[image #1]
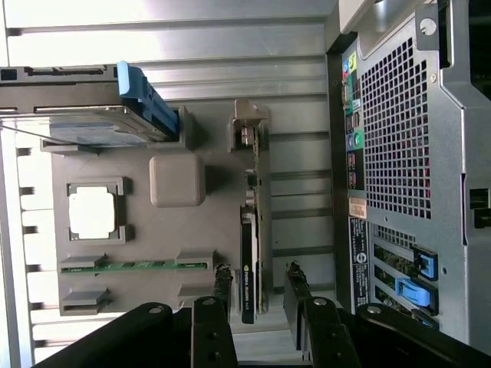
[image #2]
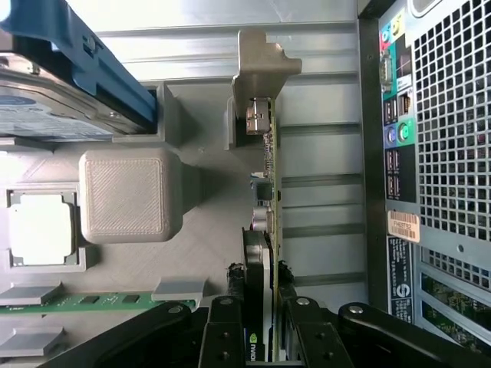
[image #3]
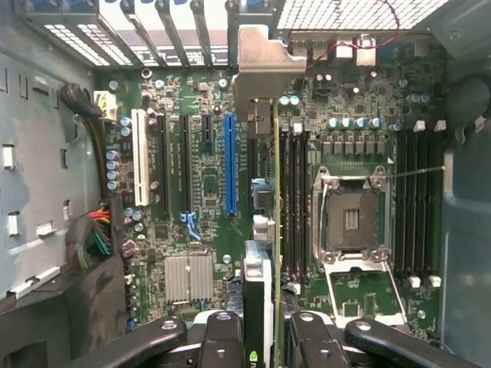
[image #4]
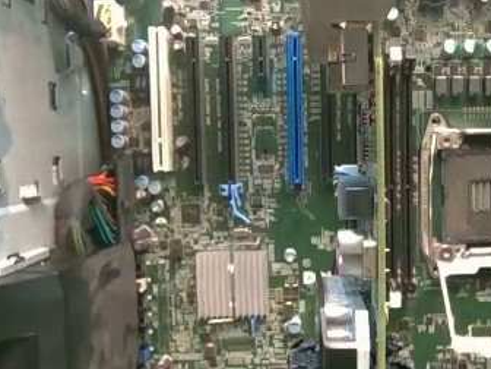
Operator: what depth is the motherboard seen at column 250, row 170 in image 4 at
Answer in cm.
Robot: 36.7 cm.
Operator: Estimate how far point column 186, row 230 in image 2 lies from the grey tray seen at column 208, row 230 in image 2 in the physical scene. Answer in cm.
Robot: 1.7 cm.
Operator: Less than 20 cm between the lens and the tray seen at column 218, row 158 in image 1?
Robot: No.
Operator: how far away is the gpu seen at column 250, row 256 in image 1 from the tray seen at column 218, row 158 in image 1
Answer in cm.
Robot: 11.6 cm.
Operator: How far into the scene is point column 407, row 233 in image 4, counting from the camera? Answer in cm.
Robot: 35.6 cm.
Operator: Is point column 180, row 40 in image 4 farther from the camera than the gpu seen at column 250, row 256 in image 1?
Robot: Yes.
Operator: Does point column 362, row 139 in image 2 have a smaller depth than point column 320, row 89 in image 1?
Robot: Yes.
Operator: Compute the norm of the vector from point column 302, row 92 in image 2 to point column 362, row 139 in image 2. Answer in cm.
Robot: 5.9 cm.
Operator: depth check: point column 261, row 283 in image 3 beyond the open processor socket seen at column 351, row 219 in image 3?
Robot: No.
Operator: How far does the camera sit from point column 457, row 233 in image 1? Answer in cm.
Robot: 15.4 cm.
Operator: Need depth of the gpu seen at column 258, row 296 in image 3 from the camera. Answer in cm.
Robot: 12.2 cm.
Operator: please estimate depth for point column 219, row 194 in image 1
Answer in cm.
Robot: 31.1 cm.
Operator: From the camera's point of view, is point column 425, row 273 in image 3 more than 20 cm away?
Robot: Yes.
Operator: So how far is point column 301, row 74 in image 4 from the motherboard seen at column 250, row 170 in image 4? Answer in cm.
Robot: 6.8 cm.
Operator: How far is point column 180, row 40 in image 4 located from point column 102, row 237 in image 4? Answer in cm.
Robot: 12.8 cm.
